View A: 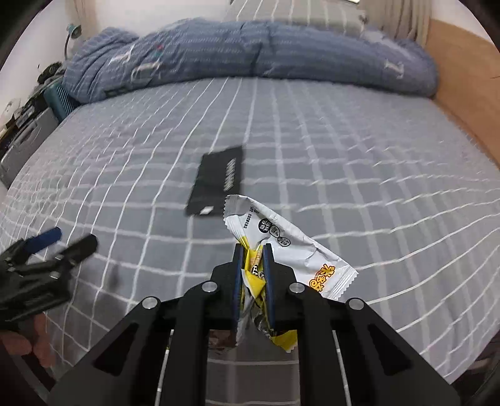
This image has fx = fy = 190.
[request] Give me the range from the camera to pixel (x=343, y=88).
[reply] 52.3cm
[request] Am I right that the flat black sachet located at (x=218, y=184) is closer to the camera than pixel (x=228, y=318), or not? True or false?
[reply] False
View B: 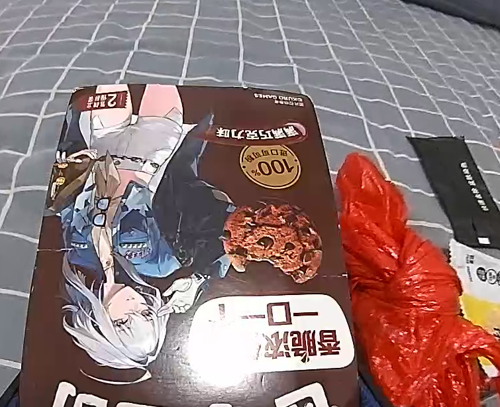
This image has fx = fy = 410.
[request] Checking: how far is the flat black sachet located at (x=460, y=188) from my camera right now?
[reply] 28.8cm
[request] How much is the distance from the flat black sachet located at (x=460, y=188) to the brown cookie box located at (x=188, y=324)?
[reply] 26.7cm
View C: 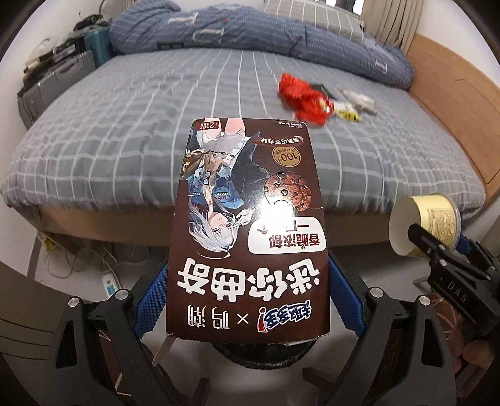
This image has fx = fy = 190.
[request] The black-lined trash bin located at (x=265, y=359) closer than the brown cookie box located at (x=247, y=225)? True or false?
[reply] False
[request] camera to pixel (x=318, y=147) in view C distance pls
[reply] 26.5cm
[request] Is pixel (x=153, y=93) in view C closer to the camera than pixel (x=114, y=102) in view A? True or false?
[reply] True
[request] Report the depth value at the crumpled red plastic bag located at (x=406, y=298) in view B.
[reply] 15.9cm
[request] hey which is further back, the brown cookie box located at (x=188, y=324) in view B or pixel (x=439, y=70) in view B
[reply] Pixel (x=439, y=70) in view B
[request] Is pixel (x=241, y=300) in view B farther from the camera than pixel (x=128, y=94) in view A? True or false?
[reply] False
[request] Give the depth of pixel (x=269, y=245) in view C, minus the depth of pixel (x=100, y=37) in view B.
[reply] -27.0cm
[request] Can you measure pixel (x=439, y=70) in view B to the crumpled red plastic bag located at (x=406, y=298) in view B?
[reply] 41.1cm
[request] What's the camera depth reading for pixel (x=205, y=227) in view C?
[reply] 10.2cm
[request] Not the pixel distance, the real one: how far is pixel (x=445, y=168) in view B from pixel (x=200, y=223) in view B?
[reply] 25.7cm
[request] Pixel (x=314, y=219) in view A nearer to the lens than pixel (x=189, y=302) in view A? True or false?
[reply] False
